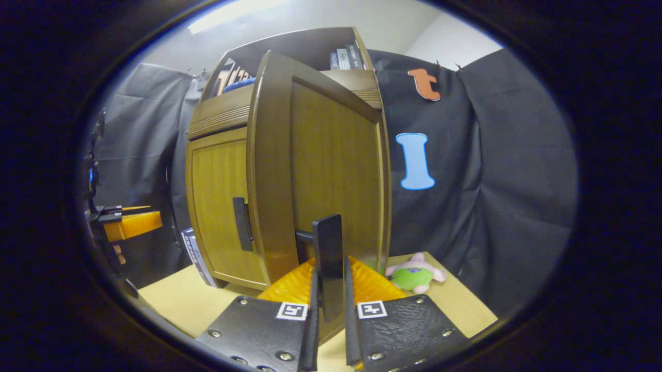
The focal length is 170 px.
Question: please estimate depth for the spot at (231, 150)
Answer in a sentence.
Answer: From the lens, the spot at (231, 150) is about 36.5cm away.

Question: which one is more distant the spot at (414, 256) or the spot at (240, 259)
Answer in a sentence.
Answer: Of the spot at (414, 256) and the spot at (240, 259), the one sitting further away is the spot at (414, 256).

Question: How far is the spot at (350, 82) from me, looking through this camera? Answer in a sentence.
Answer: Relative to the camera, the spot at (350, 82) sits at a depth of 34.3cm.

